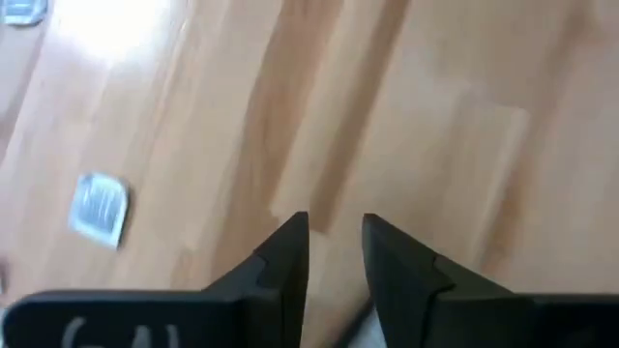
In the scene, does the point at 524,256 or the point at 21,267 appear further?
the point at 21,267

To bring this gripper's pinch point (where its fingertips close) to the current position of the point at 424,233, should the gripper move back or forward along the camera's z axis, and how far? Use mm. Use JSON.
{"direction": "forward", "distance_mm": 82}

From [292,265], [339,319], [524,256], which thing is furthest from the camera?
[339,319]

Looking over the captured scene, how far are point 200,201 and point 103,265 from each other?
4.08 inches

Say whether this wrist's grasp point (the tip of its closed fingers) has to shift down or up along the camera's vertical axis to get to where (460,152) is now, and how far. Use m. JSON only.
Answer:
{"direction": "up", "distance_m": 0.034}

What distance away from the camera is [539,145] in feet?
0.585

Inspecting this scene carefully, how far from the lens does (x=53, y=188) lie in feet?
0.890

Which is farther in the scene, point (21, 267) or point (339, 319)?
point (21, 267)

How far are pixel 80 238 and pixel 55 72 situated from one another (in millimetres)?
153

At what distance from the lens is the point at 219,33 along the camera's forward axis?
0.783ft

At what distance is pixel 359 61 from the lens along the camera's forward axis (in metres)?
0.209

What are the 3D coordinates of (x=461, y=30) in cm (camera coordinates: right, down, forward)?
(9.4, -9.1, 19.3)

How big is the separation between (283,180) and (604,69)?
0.647ft

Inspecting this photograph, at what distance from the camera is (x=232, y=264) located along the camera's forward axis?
0.222 metres

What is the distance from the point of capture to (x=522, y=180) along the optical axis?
17.9 cm

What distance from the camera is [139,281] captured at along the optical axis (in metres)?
0.242

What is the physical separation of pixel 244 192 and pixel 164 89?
109 millimetres

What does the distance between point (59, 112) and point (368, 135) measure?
0.272m

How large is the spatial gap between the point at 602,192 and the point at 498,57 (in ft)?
0.310

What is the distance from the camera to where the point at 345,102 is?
0.209 meters

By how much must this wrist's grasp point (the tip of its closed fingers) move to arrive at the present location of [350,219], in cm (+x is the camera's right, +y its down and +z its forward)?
(1.5, 0.9, 9.4)

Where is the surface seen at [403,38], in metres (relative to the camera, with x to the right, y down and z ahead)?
(0.060, -0.090, 0.202)

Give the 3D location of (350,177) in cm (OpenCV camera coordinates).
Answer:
(2.5, 0.0, 20.5)

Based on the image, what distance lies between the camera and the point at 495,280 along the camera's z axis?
0.588 feet

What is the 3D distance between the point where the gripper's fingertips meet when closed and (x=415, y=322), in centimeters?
4.6

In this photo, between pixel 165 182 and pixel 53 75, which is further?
pixel 53 75

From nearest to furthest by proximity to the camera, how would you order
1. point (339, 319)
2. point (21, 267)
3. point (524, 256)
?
1. point (524, 256)
2. point (339, 319)
3. point (21, 267)
